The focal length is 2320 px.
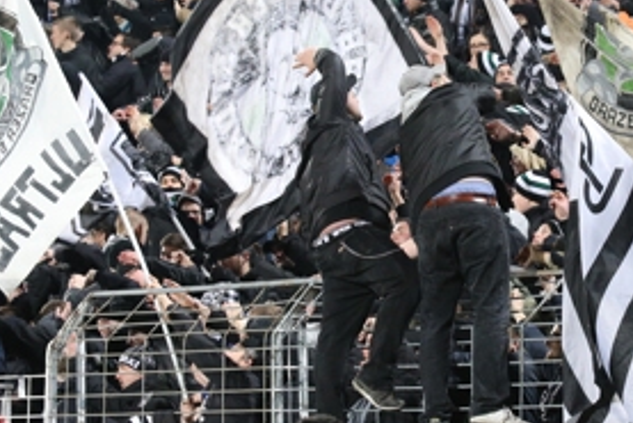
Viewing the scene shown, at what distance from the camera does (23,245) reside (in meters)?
13.0

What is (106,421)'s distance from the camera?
1275cm

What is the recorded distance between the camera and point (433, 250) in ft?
35.6

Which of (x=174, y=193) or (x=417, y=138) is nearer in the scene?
(x=417, y=138)

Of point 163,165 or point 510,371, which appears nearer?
point 510,371

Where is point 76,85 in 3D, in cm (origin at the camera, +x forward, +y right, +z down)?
(1883, -193, -101)

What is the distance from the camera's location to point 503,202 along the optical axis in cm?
1244

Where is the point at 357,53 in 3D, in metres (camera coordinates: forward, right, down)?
(12.05, 0.21, -0.82)

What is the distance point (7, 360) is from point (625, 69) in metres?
4.38

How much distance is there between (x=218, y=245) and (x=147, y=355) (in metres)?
1.79

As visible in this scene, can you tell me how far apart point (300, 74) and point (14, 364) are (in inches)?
105

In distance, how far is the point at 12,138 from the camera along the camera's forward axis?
13.3 metres

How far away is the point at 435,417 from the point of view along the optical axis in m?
10.8

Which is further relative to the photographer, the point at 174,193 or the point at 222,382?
the point at 174,193

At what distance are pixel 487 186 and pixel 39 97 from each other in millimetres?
3299

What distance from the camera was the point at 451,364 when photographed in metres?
11.0

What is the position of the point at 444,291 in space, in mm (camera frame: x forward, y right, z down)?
(10848, 598, 375)

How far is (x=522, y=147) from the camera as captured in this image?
15.0m

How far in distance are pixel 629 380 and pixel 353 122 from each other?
2.08 metres

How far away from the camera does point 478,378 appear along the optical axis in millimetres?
10629

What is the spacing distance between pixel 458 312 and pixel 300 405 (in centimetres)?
92
